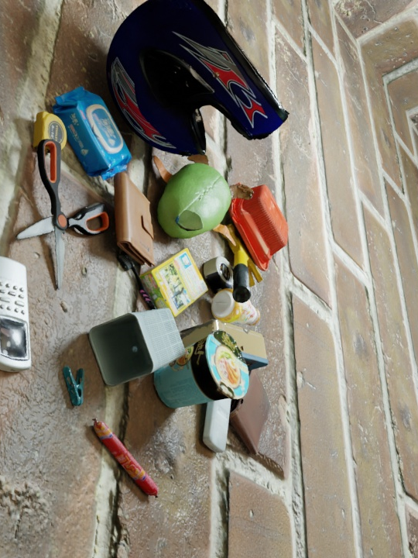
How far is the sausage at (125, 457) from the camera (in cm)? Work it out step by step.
Endpoints: (94, 420), (156, 496)
Actual size ≈ 13.6 cm
Size in pixels = √((156 − 94)² + (496 − 420)²) = 98 px
Focal length ≈ 710 px
Distance from the camera = focal length × actual size / size in pixels = 710 × 13.6 / 98 = 98.5 cm
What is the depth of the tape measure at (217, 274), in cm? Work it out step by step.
Endpoints: (213, 257), (223, 288)
Actual size ≈ 6.2 cm
Size in pixels = √((223 − 213)² + (288 − 257)²) = 33 px
Distance from the camera = focal length × actual size / size in pixels = 710 × 6.2 / 33 = 133.4 cm
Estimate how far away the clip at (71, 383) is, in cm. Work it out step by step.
Endpoints: (78, 369), (78, 406)
Actual size ≈ 5.0 cm
Size in pixels = 406 − 369 = 37 px
Distance from the camera = focal length × actual size / size in pixels = 710 × 5.0 / 37 = 95.9 cm
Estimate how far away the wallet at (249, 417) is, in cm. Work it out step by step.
Endpoints: (254, 371), (254, 454)
Actual size ≈ 14.8 cm
Size in pixels = 454 − 371 = 83 px
Distance from the camera = focal length × actual size / size in pixels = 710 × 14.8 / 83 = 126.6 cm
